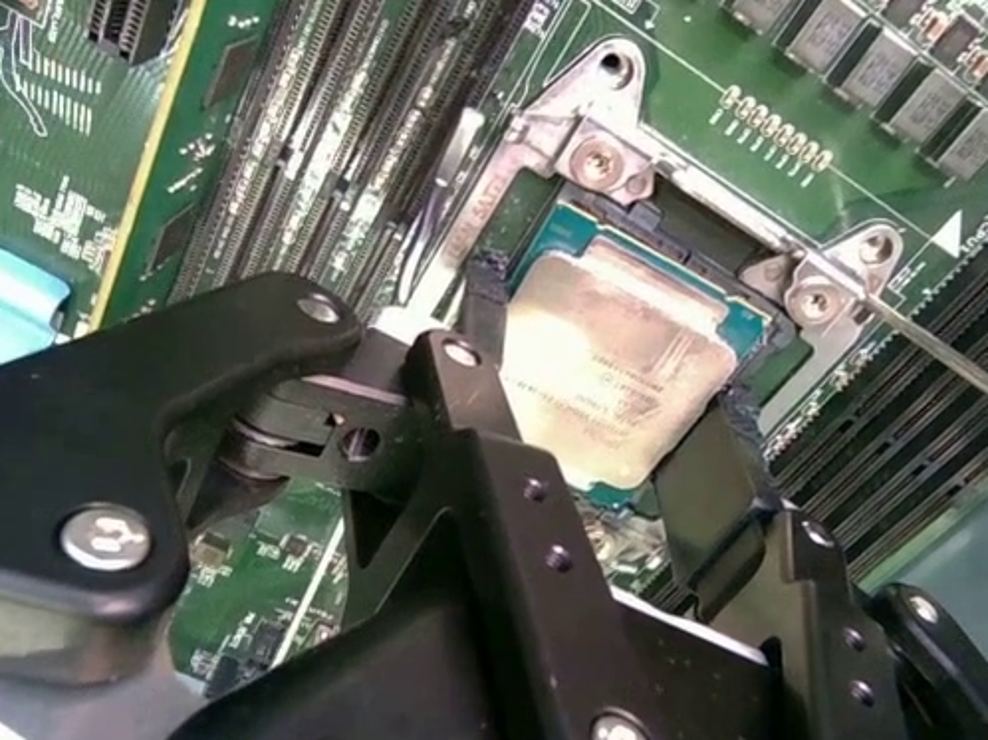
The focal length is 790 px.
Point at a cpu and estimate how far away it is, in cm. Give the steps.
Location: (617, 360)
Edge pixels: (509, 294), (698, 416)
Apparent span = sqrt((698 - 509)**2 + (416 - 294)**2) = 225 px
Real span ~ 4.2 cm
Distance = focal length * real span / apparent span = 790 * 4.2 / 225 = 14.7 cm
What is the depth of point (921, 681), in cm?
10.4
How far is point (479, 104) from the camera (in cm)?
12.6
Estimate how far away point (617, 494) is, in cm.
16.5
